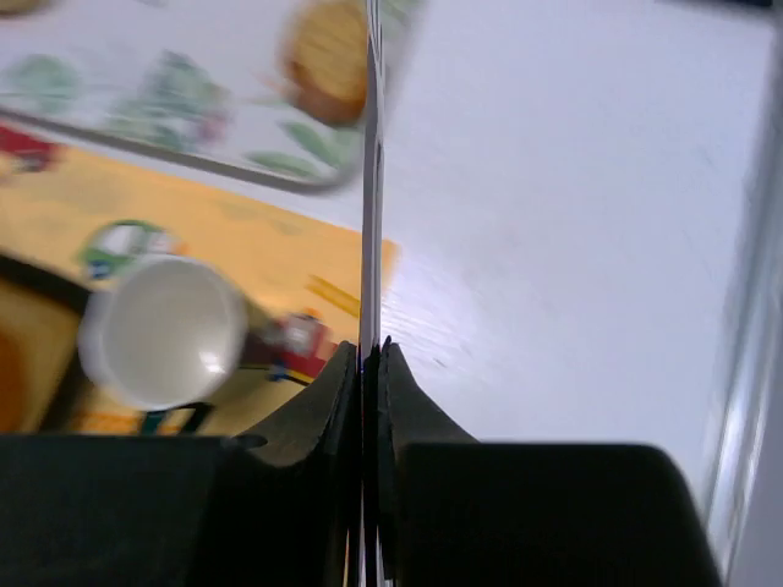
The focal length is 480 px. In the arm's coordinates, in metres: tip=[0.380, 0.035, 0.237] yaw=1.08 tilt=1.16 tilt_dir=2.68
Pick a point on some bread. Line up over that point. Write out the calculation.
Bread: pixel (327, 48)
Spot straight below the gripper: (400, 399)
Gap right in the picture ~ -0.057 m
Gap up in the picture ~ 0.269 m
Picture right, in the arm's axes = (cos(yaw), sin(yaw)) = (cos(1.08), sin(1.08)) = (0.471, 0.882)
Picture up, in the arm's axes = (-sin(yaw), cos(yaw)) = (-0.882, 0.471)
Move = gap right * picture right + gap up * picture up = -0.057 * (0.471, 0.882) + 0.269 * (-0.882, 0.471) = (-0.264, 0.076) m
Goal = tip + move = (0.380, 0.035) + (-0.264, 0.076) = (0.116, 0.111) m
Length of the move = sqrt((-0.264)**2 + 0.076**2) = 0.275 m
Lined up before moving (within 0.02 m)? 0.275 >= 0.02, so no
